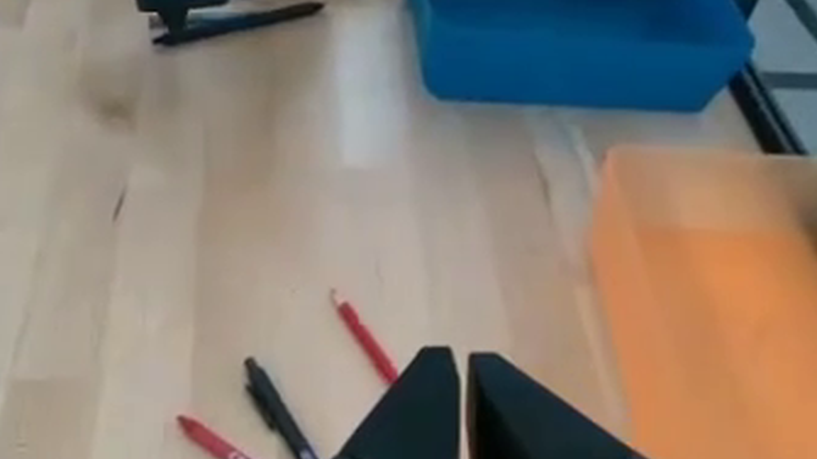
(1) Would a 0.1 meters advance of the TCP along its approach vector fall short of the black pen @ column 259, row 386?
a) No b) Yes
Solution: b
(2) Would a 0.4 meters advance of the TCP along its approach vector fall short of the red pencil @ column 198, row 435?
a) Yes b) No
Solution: b
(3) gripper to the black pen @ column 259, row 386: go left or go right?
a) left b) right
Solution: a
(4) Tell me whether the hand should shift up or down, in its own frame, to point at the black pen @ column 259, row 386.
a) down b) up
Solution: a
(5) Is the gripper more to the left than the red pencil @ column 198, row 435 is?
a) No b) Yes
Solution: a
